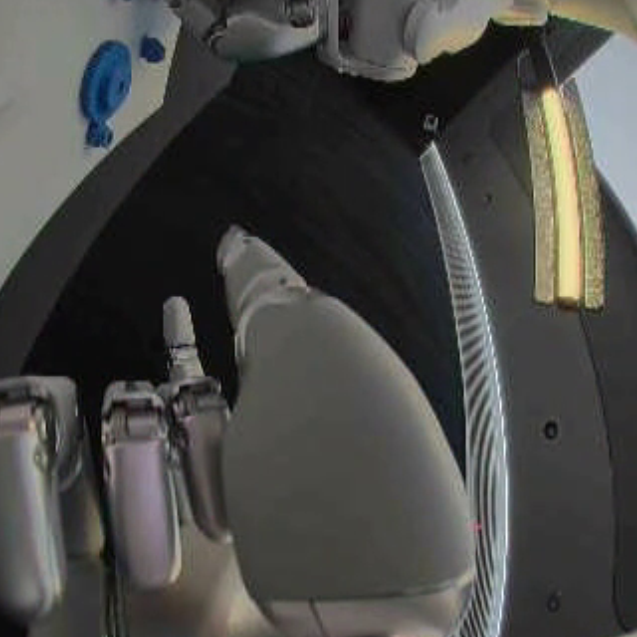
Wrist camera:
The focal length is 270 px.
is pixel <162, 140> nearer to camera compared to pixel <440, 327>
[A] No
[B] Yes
[B] Yes
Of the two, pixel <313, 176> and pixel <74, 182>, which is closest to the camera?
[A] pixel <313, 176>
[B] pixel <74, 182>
[B] pixel <74, 182>
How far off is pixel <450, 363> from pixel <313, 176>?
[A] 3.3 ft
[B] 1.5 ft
[A] 3.3 ft
